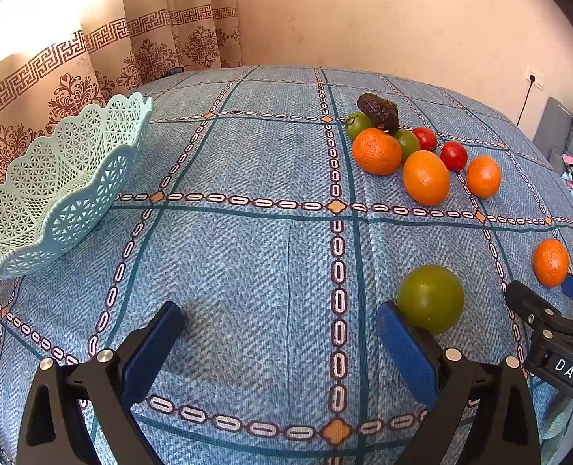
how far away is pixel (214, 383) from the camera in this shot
8.8 centimetres
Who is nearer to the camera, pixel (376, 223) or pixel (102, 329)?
Pixel (102, 329)
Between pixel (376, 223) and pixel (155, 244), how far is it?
13.7 centimetres
